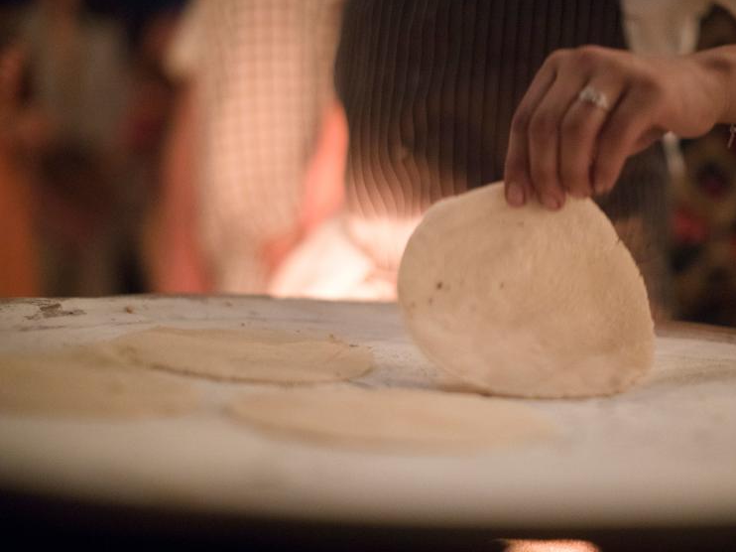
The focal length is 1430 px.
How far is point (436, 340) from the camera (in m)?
0.804
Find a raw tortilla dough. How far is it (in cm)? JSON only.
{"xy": [393, 417], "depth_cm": 67.9}
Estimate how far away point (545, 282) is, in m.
0.822
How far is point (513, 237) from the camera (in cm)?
81.9
